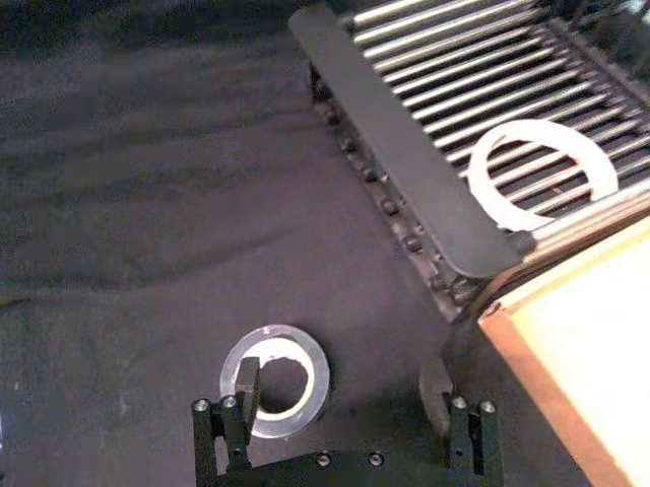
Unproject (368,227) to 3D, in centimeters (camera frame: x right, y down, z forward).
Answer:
(2.8, -1.5, 28.1)

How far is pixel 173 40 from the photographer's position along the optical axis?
0.394 meters

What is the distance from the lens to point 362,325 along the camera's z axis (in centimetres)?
24.9

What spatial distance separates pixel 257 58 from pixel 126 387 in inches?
11.83

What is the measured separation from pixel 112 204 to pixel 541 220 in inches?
12.12

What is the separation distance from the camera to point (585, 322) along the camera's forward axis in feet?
0.790

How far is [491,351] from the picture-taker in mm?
237

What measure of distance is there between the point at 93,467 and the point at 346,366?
0.152 metres

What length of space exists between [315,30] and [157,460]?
0.900 feet

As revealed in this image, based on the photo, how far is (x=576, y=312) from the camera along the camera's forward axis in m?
0.243

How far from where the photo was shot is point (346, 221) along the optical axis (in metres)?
0.284

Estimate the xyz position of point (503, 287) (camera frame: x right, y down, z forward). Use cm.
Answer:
(10.2, 2.2, 23.2)

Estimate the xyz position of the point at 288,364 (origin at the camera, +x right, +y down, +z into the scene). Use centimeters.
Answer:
(-2.3, 6.9, 24.0)

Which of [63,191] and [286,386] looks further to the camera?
[63,191]

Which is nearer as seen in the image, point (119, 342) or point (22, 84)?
point (119, 342)

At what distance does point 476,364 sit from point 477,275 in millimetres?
89

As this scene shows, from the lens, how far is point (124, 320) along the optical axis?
26.1 cm

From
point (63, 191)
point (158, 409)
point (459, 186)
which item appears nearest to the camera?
point (459, 186)

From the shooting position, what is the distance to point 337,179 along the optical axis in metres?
0.302

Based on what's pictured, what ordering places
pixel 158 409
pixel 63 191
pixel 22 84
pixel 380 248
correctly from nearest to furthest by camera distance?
pixel 158 409, pixel 380 248, pixel 63 191, pixel 22 84

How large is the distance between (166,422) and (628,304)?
0.286 m

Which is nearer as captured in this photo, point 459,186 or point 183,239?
point 459,186

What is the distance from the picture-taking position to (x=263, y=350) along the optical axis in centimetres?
22.9
